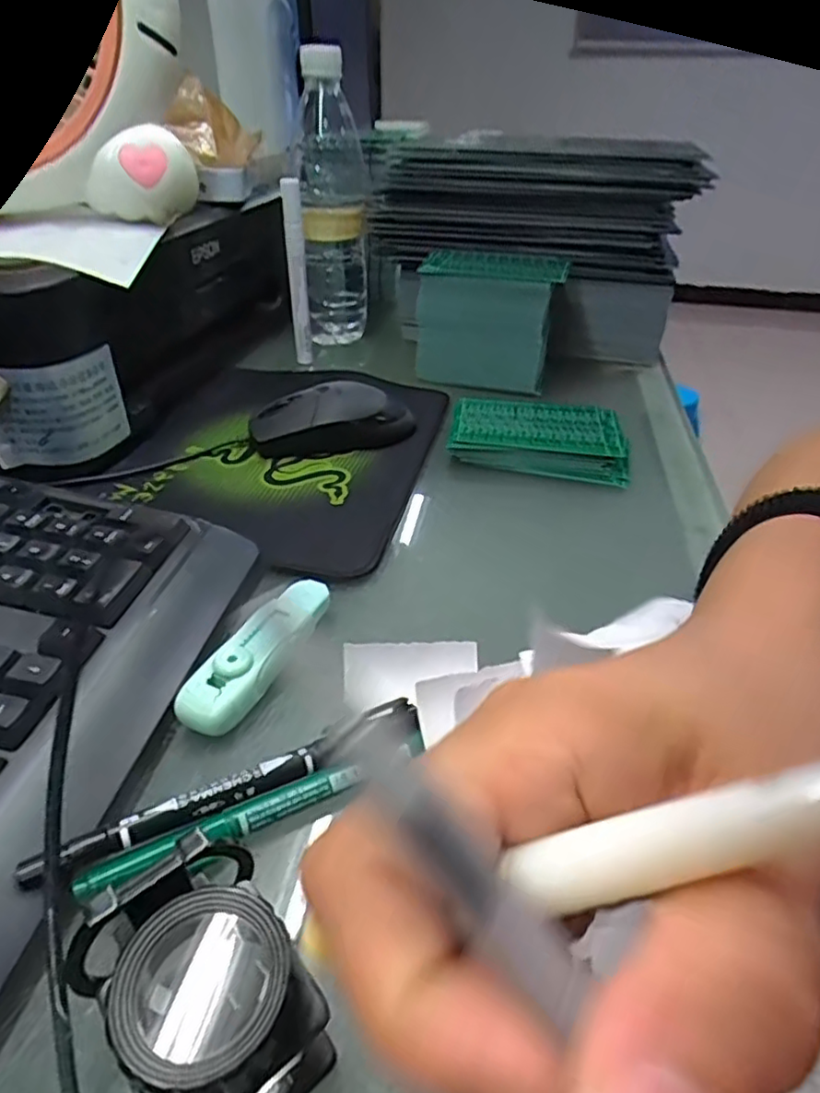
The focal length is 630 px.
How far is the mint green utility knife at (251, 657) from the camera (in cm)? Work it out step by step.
Opposite edges: (326, 585), (187, 728)
True size parallel to the image plane ≈ 8.6 cm
Size in pixels = √((326 - 187)² + (728 - 585)²) = 199 px
Distance from the camera = focal length × true size / size in pixels = 630 × 8.6 / 199 = 27.2 cm
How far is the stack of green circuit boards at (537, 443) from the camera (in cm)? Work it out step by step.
Opposite edges: (450, 423), (629, 451)
True size parallel to the image plane ≈ 12.5 cm
Size in pixels = √((629 - 450)² + (451 - 423)²) = 181 px
Distance from the camera = focal length × true size / size in pixels = 630 × 12.5 / 181 = 43.5 cm
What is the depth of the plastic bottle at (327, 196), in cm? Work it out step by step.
Opposite edges: (321, 44), (345, 345)
True size parallel to the image plane ≈ 27.0 cm
Size in pixels = √((345 - 321)² + (345 - 44)²) = 302 px
Distance from the camera = focal length × true size / size in pixels = 630 × 27.0 / 302 = 56.3 cm
